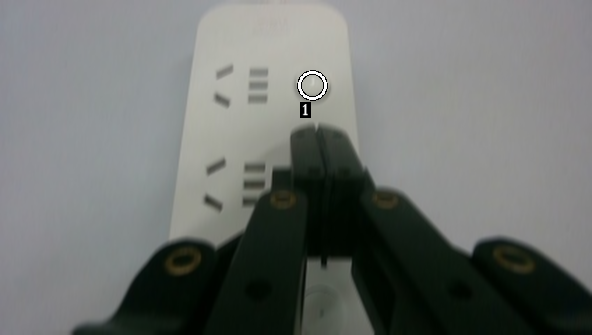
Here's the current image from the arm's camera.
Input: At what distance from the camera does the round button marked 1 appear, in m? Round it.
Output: ~0.13 meters
